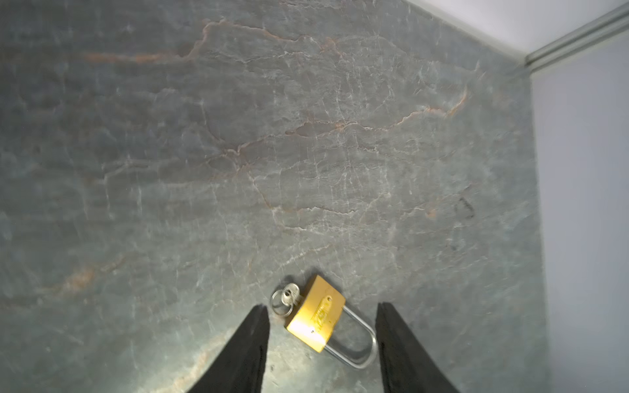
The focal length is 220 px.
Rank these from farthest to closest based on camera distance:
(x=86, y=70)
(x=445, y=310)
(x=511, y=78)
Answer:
(x=511, y=78)
(x=445, y=310)
(x=86, y=70)

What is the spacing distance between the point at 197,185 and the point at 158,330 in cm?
11.9

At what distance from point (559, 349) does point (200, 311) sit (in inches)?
24.96

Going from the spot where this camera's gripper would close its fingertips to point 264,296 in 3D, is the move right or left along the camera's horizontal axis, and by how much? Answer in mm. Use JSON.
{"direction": "left", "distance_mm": 54}

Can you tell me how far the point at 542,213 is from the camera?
1.434 feet

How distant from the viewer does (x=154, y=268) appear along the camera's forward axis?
0.619ft

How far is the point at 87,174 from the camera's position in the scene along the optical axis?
0.176 metres

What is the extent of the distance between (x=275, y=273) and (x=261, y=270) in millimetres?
14

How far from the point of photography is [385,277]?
279 mm

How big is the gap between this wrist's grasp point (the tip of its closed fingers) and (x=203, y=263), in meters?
0.151

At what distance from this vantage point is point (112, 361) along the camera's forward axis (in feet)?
0.571

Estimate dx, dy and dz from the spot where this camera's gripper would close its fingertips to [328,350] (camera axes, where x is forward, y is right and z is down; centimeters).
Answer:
(15.0, 1.2, 11.1)

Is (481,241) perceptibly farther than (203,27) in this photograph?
Yes

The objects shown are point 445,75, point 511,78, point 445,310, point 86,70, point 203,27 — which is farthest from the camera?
point 511,78

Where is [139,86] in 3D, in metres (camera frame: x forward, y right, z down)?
(0.194, -0.158, -0.088)

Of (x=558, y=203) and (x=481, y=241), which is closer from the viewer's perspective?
(x=481, y=241)

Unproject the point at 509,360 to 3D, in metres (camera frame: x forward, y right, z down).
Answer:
(0.363, 0.313, 0.257)

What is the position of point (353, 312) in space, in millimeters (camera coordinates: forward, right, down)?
(259, 41, 130)

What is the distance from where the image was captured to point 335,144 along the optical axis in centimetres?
26.5

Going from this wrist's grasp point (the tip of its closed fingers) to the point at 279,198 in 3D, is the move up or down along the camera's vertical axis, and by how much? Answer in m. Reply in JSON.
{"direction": "up", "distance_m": 0.046}

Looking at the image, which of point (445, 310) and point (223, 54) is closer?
point (223, 54)

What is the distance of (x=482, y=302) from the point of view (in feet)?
1.137

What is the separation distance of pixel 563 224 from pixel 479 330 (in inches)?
11.49

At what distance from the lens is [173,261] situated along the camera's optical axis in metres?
0.194

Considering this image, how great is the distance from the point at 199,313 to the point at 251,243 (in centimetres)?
7.1

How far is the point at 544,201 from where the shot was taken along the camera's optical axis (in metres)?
0.443

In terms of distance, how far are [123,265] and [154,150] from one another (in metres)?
0.093
